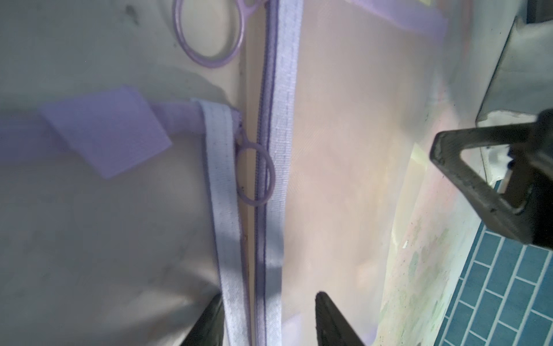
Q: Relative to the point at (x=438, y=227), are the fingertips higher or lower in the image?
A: Lower.
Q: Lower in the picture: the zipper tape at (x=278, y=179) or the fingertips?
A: The fingertips.
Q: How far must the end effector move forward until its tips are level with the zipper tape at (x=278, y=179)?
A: Around 1.8 cm.
